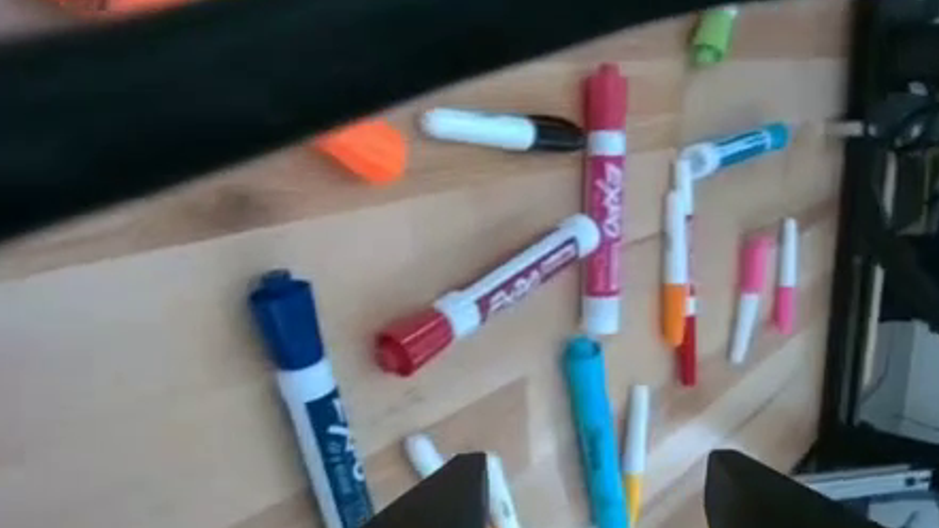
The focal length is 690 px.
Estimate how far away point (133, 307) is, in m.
0.180
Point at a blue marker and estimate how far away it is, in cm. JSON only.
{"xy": [284, 297], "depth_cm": 20.0}
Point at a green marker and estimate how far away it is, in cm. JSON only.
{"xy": [703, 41], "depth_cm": 36.2}
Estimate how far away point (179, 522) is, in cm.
20.2
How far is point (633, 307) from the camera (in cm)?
37.9
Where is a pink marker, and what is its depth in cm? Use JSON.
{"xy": [605, 86], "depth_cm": 30.4}
